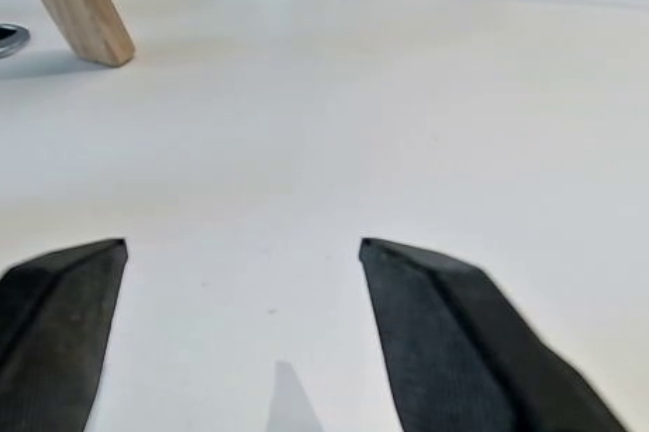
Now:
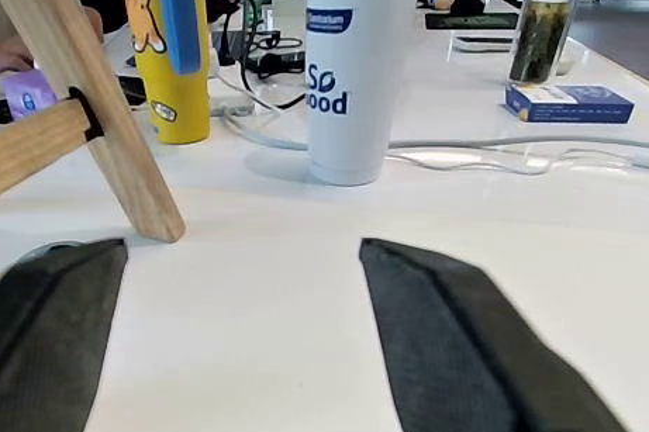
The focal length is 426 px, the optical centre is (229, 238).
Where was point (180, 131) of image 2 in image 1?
out of view
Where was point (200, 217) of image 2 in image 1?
[145, 12]
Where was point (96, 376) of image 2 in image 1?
on the gripper
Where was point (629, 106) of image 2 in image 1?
out of view
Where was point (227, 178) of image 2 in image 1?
out of view
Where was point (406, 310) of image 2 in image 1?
on the gripper
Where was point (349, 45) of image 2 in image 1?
out of view
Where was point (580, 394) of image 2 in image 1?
on the gripper
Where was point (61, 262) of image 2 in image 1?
on the gripper
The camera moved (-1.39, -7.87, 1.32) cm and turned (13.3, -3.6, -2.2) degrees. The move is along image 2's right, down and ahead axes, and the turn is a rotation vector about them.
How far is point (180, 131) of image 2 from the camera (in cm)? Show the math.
Same point in image 1: out of view, so can't triangulate
Depth by eye ≈ 49.2 cm
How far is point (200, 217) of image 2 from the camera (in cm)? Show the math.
Same point in image 1: (145, 12)
Lens distortion: small
Without the rotation = (145, 12) rotated by (-13.3, 3.6, 2.2) degrees = (185, 126)
Parallax in y = 126 − 217 = -91 px
Pixels from centre = 126 − 238 = -112 px
Depth = (focal length × move down − pixels from centre × move ahead) ÷ parallax = (426 × (-7.87) − (-112) × 1.32) ÷ (-91) = (-3352.62 − (-147.84)) ÷ (-91) = -3204.78 ÷ (-91) = 35.2 cm
